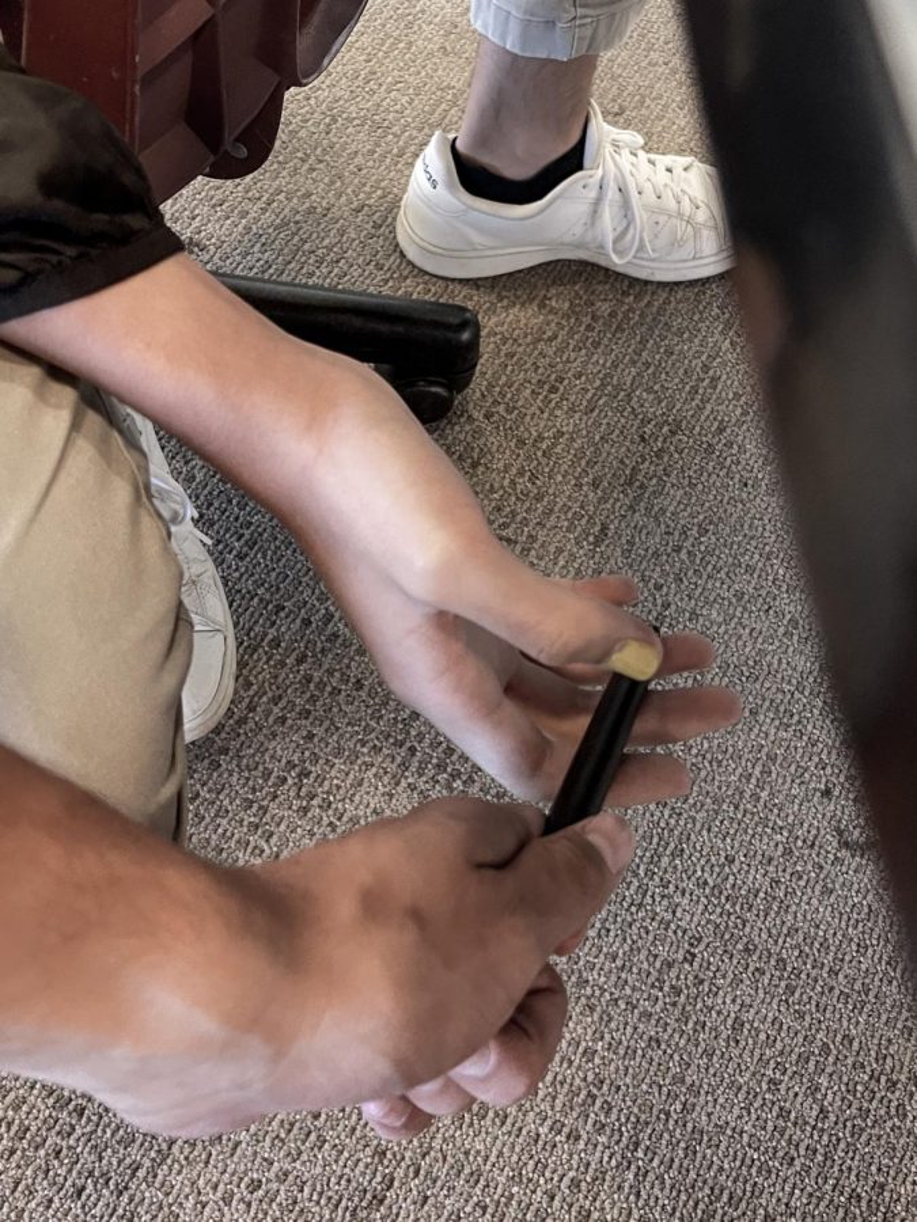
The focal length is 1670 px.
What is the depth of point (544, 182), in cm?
138.6
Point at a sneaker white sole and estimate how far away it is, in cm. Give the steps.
Location: (542, 255)
Edges: (398, 245), (727, 269)
Apparent size = √((727 − 398)² + (269 − 245)²) = 330 px
Physical size ≈ 27.6 cm
Distance = focal length × physical size / apparent size = 1670 × 27.6 / 330 = 139.7 cm
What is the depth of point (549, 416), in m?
1.339
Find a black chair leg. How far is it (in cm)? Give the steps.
Location: (378, 336)
Edges: (220, 276), (473, 371)
Apparent size = √((473 − 220)² + (371 − 276)²) = 270 px
Physical size ≈ 20.4 cm
Distance = focal length × physical size / apparent size = 1670 × 20.4 / 270 = 126.2 cm
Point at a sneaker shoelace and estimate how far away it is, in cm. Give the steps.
Location: (182, 524)
Edges: (165, 475), (208, 627)
Apparent size = √((208 − 165)² + (627 − 475)²) = 158 px
Physical size ≈ 9.9 cm
Distance = focal length × physical size / apparent size = 1670 × 9.9 / 158 = 104.6 cm
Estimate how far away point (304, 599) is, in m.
1.254
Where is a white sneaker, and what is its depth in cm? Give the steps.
Location: (196, 588)
Edges: (136, 412), (220, 718)
Apparent size = √((220 − 136)² + (718 − 412)²) = 317 px
Physical size ≈ 22.3 cm
Distance = focal length × physical size / apparent size = 1670 × 22.3 / 317 = 117.5 cm
